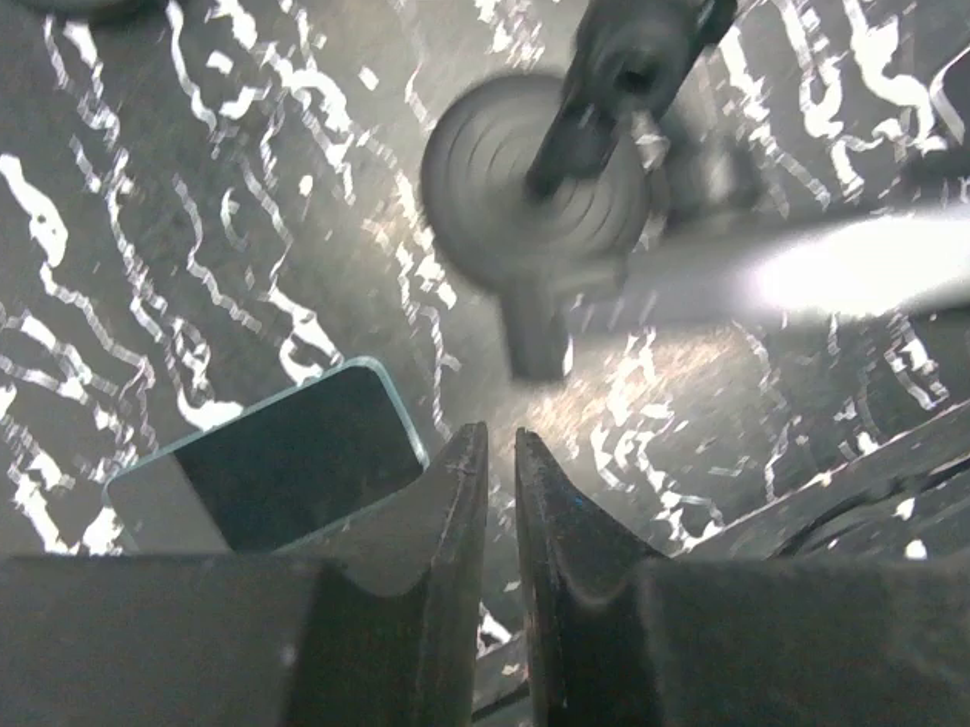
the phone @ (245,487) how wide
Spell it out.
Seven centimetres
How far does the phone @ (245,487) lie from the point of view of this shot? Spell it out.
Thirty-three centimetres
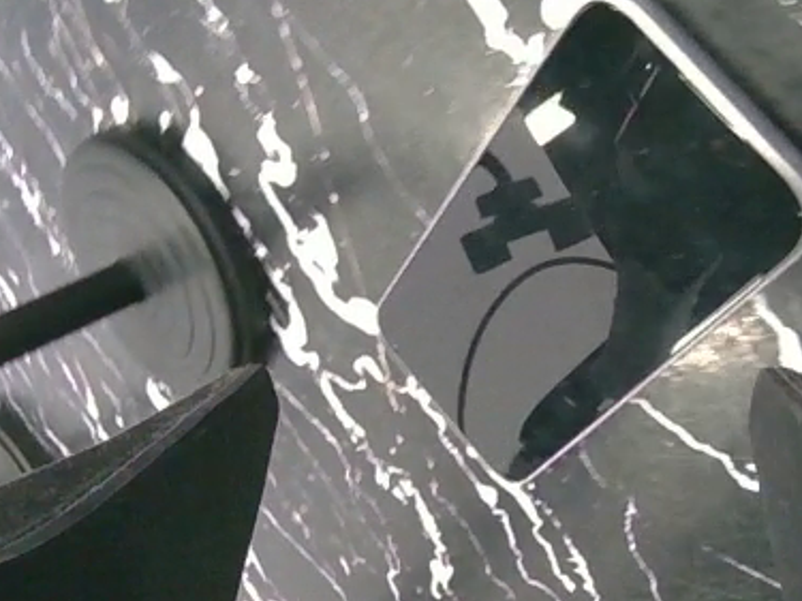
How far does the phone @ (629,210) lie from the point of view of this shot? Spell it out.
Twenty-two centimetres
